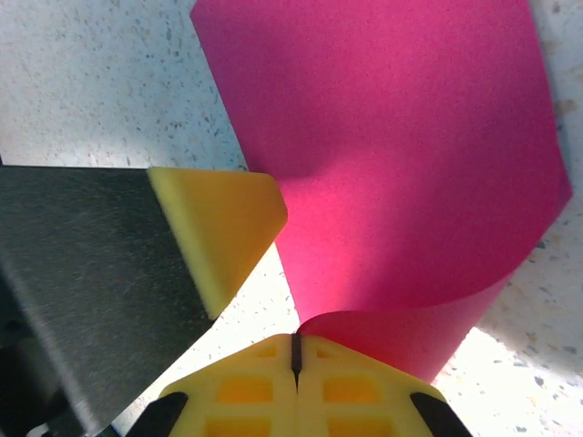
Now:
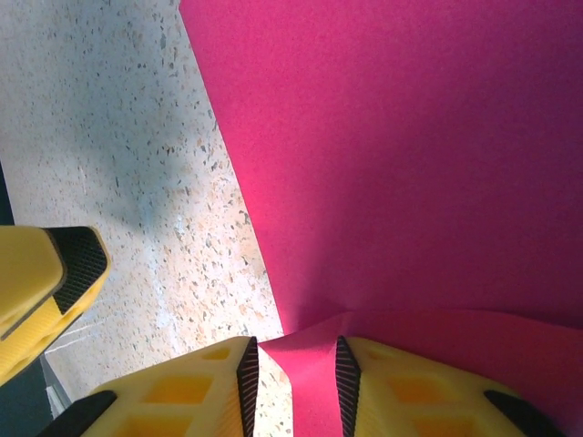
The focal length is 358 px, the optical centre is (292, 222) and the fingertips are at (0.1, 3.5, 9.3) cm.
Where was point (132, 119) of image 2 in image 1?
[142, 103]
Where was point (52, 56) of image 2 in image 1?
[61, 56]
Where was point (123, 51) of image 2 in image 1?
[132, 45]
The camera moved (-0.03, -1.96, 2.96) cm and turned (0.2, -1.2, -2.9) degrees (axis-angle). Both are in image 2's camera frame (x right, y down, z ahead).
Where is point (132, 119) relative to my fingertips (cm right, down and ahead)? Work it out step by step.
Same point in image 1: (142, 103)
Lens distortion: small
Corrected for the turn = (142, 103) rotated by (-0.2, 1.2, 2.9) degrees = (157, 98)
Shift in x = 157 − 132 = 25 px
Pixels from centre = 157 − 292 = -135 px
Depth = (focal length × move right − pixels from centre × move ahead) ÷ shift = (358 × (-0.03) − (-135) × 2.96) ÷ 25 = (-10.74 − (-399.6)) ÷ 25 = 388.86 ÷ 25 = 15.6 cm
Right of the camera = (x − centre x) × depth ÷ focal length = (132 − 292) × 15.6 ÷ 358 = -7.0 cm
Down from the camera = (y − centre y) × depth ÷ focal length = (119 − 222) × 15.6 ÷ 358 = -4.5 cm
From the fingertips = (right, down, depth) − fingertips = (-7.0, -4.5, 15.6) − (0.1, 3.5, 9.3) = (-7.1, -8.0, 6.3) cm
Is that point where the fingertips would close? no
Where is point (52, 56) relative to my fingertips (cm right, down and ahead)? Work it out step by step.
Same point in image 1: (61, 56)
Lens distortion: small
Corrected for the turn = (61, 56) rotated by (-0.2, 1.2, 2.9) degrees = (80, 49)
Shift in x = 80 − 52 = 28 px
Pixels from centre = 80 − 292 = -212 px
Depth = (focal length × move right − pixels from centre × move ahead) ÷ shift = (358 × (-0.03) − (-212) × 2.96) ÷ 28 = (-10.74 − (-627.52)) ÷ 28 = 616.78 ÷ 28 = 22.0 cm
Right of the camera ≈ -15.0 cm
Down from the camera ≈ -10.3 cm
From the fingertips = (right, down, depth) − fingertips = (-15.0, -10.3, 22.0) − (0.1, 3.5, 9.3) = (-15.1, -13.8, 12.7) cm
Is that point where the fingertips would close? no
